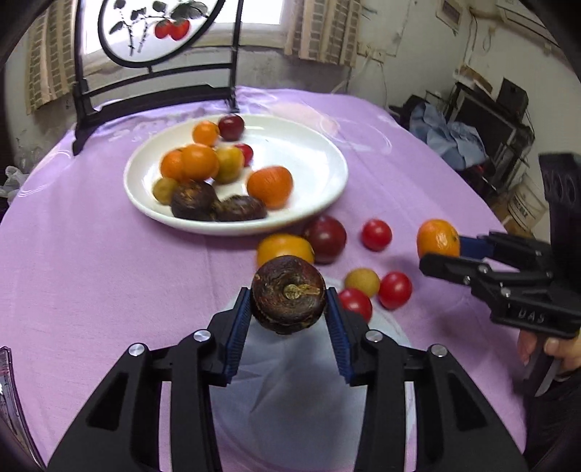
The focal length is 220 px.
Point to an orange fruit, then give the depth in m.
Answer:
(285, 249), 0.155 m

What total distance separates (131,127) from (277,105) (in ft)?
1.024

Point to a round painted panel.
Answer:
(156, 25)

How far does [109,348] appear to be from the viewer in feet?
0.363

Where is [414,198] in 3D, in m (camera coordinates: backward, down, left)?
(-0.281, -0.058, -0.184)

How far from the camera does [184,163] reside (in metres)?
0.181

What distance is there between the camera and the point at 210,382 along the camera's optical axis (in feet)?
0.213

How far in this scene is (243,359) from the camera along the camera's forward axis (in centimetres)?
13.1

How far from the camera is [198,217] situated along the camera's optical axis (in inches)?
6.83

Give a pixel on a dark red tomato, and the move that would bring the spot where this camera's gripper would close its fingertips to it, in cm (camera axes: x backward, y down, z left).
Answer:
[326, 238], offset (-4.2, -3.5, -3.1)

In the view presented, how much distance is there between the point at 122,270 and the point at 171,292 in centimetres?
5.4

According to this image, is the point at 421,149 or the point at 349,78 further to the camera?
the point at 349,78

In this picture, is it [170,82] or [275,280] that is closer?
[275,280]

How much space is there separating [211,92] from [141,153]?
0.808 feet

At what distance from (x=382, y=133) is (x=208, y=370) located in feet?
1.624

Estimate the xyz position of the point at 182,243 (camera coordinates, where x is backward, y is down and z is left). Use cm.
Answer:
(-18.2, 0.4, 9.2)

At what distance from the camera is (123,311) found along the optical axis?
132 mm

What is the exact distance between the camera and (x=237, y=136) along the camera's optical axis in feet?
0.973

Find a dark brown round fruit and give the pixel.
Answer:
[288,294]

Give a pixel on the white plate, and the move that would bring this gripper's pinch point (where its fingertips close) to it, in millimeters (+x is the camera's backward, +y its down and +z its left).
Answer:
(309, 159), offset (-156, -141, -30)

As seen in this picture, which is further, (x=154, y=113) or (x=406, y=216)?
(x=154, y=113)

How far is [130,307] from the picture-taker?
0.445ft
